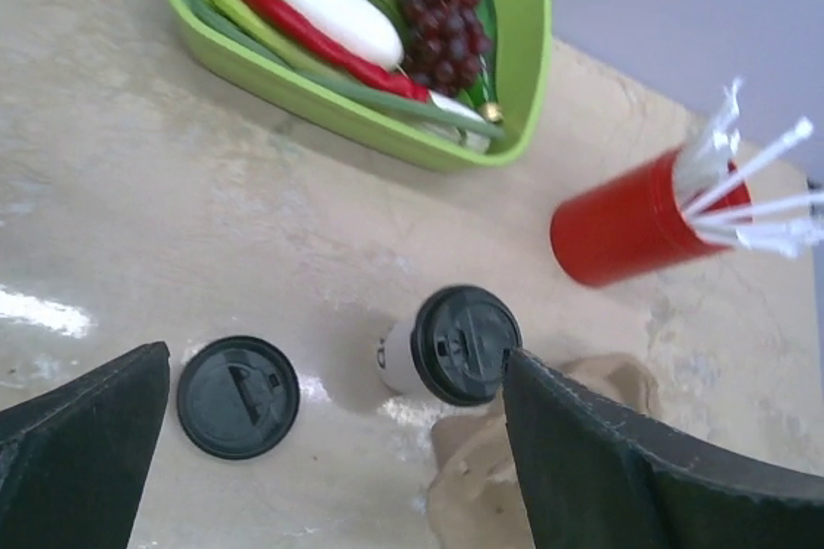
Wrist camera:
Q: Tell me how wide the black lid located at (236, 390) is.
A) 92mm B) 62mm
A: A
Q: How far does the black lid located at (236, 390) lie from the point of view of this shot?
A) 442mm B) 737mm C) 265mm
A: A
